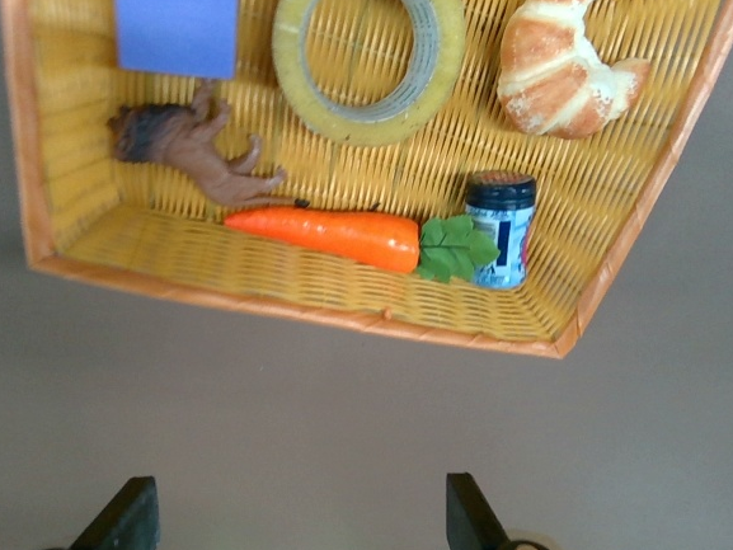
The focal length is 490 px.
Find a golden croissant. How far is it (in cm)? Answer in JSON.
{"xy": [557, 90], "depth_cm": 30.2}
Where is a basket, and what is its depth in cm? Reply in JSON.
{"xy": [134, 228], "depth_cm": 33.6}
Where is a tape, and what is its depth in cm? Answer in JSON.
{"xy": [385, 122], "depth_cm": 30.1}
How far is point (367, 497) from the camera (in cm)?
51.6
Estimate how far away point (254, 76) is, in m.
0.322
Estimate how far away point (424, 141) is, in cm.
35.7
